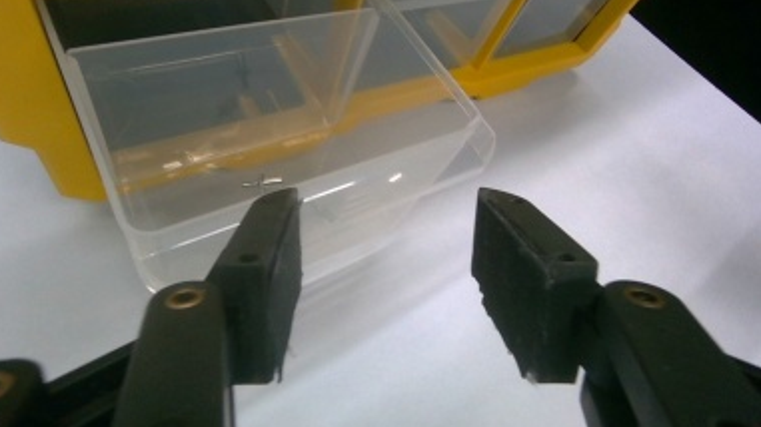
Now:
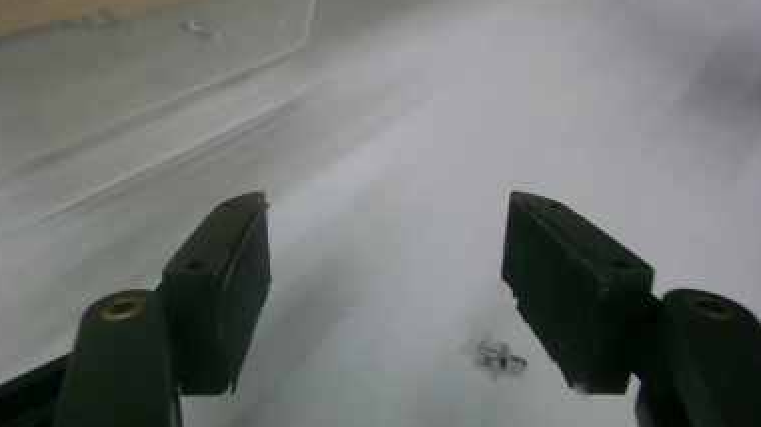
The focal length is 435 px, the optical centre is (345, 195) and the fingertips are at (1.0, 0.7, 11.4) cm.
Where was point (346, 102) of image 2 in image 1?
[417, 260]
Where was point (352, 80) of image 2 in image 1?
[424, 240]
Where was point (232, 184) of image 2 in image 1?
[321, 327]
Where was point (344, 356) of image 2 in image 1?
out of view
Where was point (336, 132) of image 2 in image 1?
[405, 288]
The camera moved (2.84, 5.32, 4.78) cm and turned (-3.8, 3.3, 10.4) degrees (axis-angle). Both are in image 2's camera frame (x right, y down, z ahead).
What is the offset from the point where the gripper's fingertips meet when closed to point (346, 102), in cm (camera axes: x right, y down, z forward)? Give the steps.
Same point in image 1: (417, 260)
Lens distortion: small
Without the rotation = (417, 260) rotated by (3.8, -3.3, -10.4) degrees = (399, 219)
Disparity in y = 219 - 102 = 117 px
Pixels from centre = 219 - 195 = 24 px
Depth = (focal length * move down - pixels from centre * move ahead) / disparity = (435 * 5.32 - 24 * 4.78) / 117 = (2314.2 - 114.72) / 117 = 2199.48 / 117 = 18.8 cm
Right of the camera = (x - centre x) * depth / focal length = (346 - 345) * 18.8 / 435 = 0.0 cm
Down from the camera = (y - centre y) * depth / focal length = (102 - 195) * 18.8 / 435 = -4.0 cm
Offset = (right, down, depth) - fingertips = (0.0, -4.0, 18.8) - (1.0, 0.7, 11.4) = (-1.0, -4.7, 7.4) cm
Would closing now pinch that exact spot? no
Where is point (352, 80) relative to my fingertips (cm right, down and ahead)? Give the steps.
Same point in image 1: (424, 240)
Lens distortion: small
Without the rotation = (424, 240) rotated by (3.8, -3.3, -10.4) degrees = (402, 198)
Disparity in y = 198 - 80 = 118 px
Pixels from centre = 198 - 195 = 3 px
Depth = (focal length * move down - pixels from centre * move ahead) / disparity = (435 * 5.32 - 3 * 4.78) / 118 = (2314.2 - 14.34) / 118 = 2299.86 / 118 = 19.5 cm
Right of the camera = (x - centre x) * depth / focal length = (352 - 345) * 19.5 / 435 = 0.3 cm
Down from the camera = (y - centre y) * depth / focal length = (80 - 195) * 19.5 / 435 = -5.2 cm
Offset = (right, down, depth) - fingertips = (0.3, -5.2, 19.5) - (1.0, 0.7, 11.4) = (-0.7, -5.9, 8.1) cm
Would closing now pinch that exact spot? no
